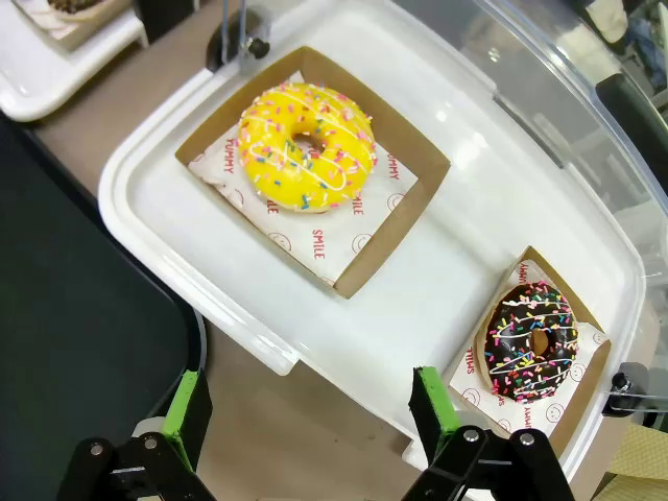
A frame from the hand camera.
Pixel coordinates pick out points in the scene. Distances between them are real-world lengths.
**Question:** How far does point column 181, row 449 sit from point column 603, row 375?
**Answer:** 32.9 cm

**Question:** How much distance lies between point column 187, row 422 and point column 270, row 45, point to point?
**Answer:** 26.5 cm

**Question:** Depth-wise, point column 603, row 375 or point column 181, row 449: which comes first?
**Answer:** point column 181, row 449

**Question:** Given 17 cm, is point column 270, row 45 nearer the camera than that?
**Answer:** no

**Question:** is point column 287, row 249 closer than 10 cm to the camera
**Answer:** no

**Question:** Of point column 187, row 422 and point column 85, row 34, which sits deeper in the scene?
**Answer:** point column 85, row 34

